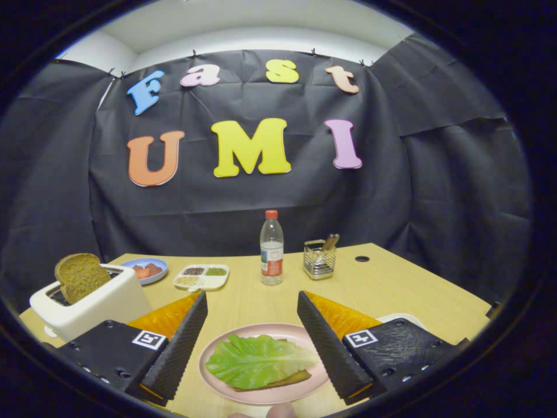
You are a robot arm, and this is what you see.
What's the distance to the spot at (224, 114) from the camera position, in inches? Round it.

30

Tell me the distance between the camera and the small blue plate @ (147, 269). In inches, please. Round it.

19

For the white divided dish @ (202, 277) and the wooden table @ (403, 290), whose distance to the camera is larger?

white divided dish

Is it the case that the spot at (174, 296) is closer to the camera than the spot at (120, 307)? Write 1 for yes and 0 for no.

0

